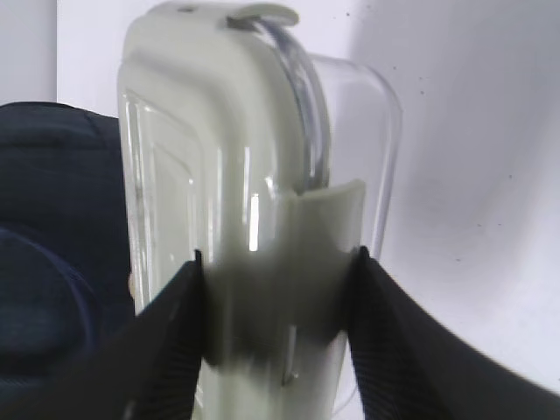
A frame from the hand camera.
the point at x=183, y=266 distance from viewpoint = 11 centimetres
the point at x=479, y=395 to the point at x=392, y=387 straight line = 2 centimetres
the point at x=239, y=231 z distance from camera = 9 centimetres
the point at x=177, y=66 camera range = 10 centimetres
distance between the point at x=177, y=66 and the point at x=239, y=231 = 4 centimetres
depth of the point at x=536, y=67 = 17 centimetres
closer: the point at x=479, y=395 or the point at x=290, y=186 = the point at x=479, y=395
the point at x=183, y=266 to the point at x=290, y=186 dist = 4 centimetres
